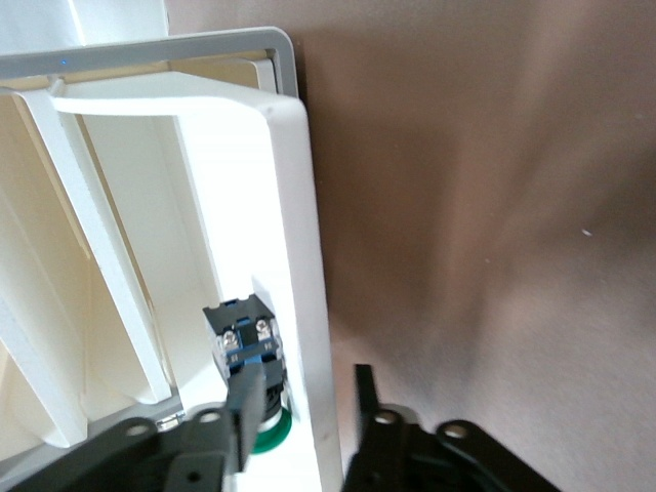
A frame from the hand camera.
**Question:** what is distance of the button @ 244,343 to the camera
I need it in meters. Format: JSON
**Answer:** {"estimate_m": 0.195}

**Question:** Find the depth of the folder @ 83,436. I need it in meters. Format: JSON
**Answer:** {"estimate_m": null}

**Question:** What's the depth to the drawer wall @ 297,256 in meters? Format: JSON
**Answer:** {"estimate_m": 0.134}

